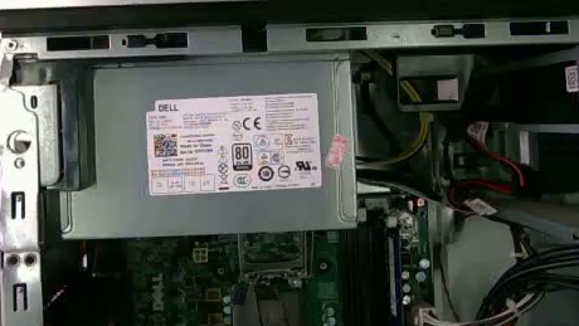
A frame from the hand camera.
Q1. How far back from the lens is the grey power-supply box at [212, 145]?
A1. Somewhere near 22.4 centimeters.

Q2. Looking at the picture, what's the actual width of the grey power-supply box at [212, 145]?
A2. 7.8 centimeters wide.

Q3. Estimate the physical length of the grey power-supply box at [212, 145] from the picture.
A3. Around 11.6 centimeters long.

